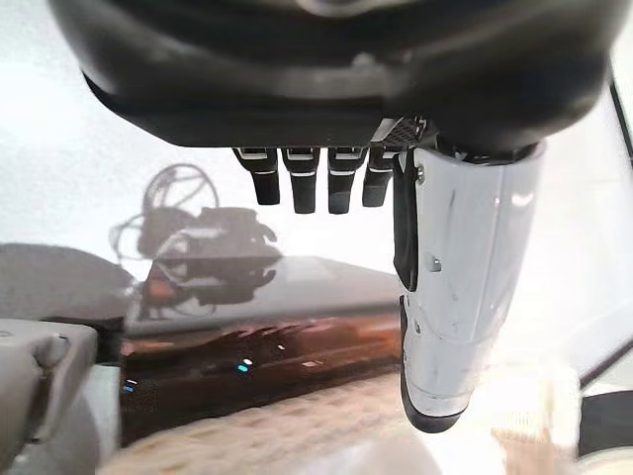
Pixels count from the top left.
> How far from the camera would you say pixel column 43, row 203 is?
~0.409 m
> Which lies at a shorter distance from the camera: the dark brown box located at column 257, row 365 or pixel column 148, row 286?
The dark brown box located at column 257, row 365
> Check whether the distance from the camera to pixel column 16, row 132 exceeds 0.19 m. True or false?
True
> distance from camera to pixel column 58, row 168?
~0.419 m
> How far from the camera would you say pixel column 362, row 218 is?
~0.597 m
